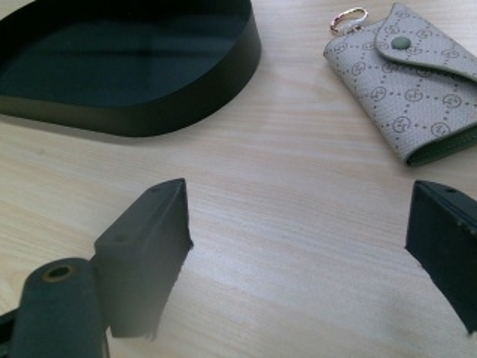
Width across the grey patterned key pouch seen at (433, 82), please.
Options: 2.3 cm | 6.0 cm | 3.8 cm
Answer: 6.0 cm
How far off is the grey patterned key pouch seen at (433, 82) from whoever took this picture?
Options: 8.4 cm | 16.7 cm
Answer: 16.7 cm
